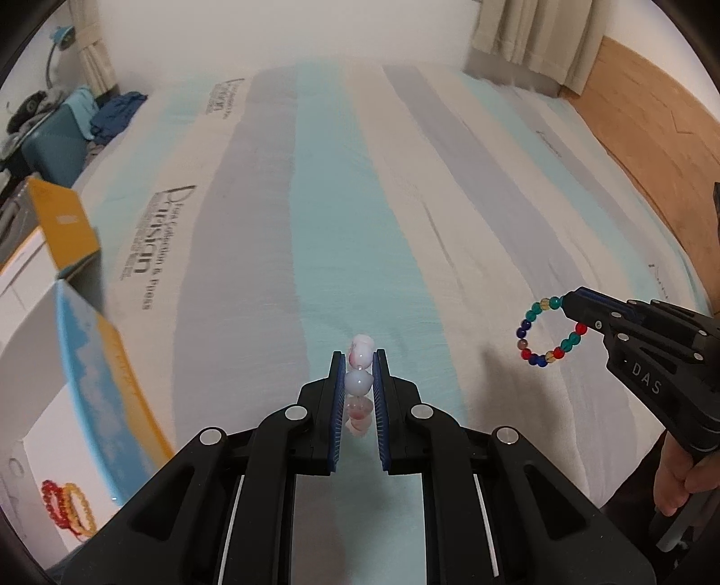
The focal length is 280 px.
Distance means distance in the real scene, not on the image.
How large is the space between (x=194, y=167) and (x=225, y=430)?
19.13 inches

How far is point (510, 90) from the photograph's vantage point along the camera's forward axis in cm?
80.0

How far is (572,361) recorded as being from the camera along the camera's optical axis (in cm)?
27.4

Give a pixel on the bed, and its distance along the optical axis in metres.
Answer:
[342,225], 0.362 metres

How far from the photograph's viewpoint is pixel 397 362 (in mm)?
266

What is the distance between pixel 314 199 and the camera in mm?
389

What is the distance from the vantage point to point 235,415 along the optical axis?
0.225m

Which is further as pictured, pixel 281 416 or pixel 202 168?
pixel 202 168

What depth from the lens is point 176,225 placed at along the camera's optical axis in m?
0.351

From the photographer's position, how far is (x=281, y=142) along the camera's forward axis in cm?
48.5

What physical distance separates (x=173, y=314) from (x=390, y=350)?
250 millimetres

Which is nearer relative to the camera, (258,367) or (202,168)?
(258,367)

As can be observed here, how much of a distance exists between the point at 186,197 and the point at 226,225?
132 millimetres

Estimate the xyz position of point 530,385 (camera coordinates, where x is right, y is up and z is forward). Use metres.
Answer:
(0.195, -0.101, 0.258)

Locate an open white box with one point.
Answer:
(27, 360)

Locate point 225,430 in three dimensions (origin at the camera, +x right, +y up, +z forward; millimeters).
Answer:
(-125, -126, 217)

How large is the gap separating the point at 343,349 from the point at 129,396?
0.750ft

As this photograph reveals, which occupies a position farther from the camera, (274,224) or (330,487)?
(274,224)

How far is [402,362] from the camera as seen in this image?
266mm
